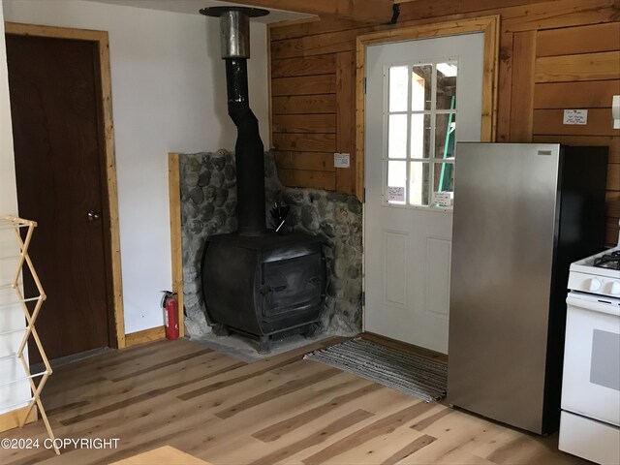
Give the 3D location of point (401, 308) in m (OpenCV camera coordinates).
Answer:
(0.61, 0.51, 4.34)

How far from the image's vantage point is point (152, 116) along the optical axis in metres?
4.33

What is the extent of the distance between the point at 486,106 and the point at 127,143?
227cm

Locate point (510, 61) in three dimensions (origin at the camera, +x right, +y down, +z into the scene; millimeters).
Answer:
(1103, -942, 3564)

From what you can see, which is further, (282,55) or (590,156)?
(282,55)

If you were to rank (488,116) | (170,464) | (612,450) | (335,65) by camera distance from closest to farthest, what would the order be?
(170,464)
(612,450)
(488,116)
(335,65)

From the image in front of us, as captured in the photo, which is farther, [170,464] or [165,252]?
[165,252]

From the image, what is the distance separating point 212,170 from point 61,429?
204 centimetres

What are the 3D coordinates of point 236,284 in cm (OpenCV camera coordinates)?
(-48, 34, 424)

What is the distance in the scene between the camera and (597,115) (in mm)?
3230

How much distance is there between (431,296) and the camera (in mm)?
4145

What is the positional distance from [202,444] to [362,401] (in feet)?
3.03

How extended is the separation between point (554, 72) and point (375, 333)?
2.10 m

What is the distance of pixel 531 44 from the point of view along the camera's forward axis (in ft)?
11.4

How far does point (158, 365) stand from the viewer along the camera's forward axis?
4070 mm

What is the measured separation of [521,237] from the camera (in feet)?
9.93

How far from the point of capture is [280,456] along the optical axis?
2.95m

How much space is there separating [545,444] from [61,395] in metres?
2.56

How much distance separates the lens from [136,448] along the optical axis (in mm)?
3029

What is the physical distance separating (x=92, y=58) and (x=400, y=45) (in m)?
1.95

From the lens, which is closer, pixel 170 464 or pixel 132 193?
pixel 170 464

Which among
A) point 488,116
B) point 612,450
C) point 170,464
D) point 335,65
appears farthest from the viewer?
point 335,65

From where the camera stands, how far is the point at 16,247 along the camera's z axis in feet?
10.3
